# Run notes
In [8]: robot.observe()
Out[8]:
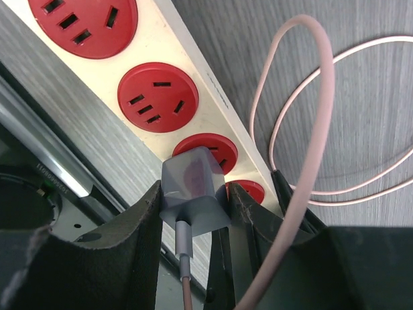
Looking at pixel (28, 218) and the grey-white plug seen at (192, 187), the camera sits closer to the grey-white plug seen at (192, 187).
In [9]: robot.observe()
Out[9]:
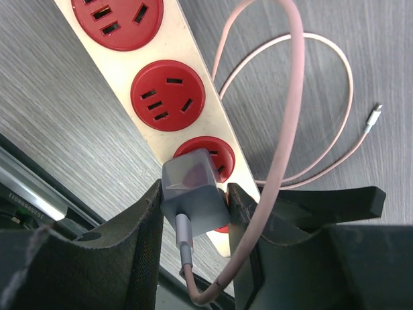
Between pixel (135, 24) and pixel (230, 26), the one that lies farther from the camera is pixel (230, 26).
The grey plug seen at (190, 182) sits 13 cm from the camera.
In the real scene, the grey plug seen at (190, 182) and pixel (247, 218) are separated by 4 cm, point to point.
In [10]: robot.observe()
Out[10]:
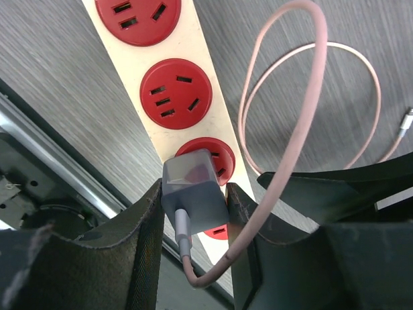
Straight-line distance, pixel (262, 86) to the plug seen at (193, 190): 14 cm.
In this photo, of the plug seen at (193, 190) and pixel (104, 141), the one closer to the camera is the plug seen at (193, 190).
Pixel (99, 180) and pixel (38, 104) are 9 cm apart.
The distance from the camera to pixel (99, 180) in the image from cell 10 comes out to 26 cm.
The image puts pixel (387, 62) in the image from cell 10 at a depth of 23 cm.
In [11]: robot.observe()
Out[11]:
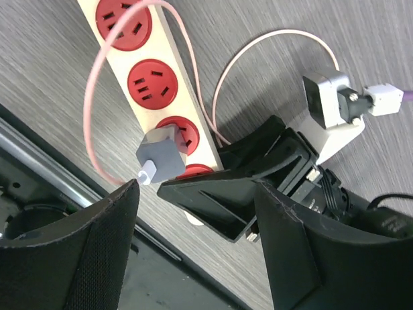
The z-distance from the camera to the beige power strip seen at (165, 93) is 19 cm.
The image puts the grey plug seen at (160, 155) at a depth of 17 cm.
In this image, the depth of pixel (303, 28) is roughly 24 cm.
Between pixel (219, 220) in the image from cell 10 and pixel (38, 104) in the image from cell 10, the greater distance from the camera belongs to pixel (38, 104) in the image from cell 10.
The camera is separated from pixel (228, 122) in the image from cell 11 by 26 cm.
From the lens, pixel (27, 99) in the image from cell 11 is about 21 cm away.
